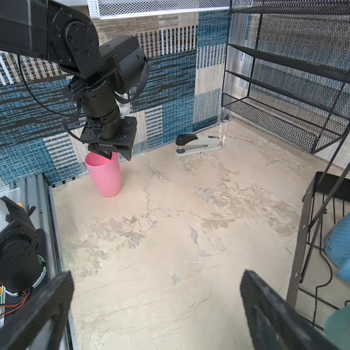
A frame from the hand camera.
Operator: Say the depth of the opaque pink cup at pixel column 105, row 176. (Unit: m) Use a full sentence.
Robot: The depth at the opaque pink cup at pixel column 105, row 176 is 0.462m.
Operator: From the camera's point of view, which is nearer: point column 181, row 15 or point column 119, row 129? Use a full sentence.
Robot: Between point column 181, row 15 and point column 119, row 129, the one more in the foreground is point column 119, row 129.
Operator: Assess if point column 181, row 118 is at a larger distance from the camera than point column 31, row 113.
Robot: Yep.
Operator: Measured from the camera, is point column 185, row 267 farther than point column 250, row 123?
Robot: Nope.
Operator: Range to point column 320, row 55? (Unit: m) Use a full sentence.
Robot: Point column 320, row 55 is at a depth of 0.553m.
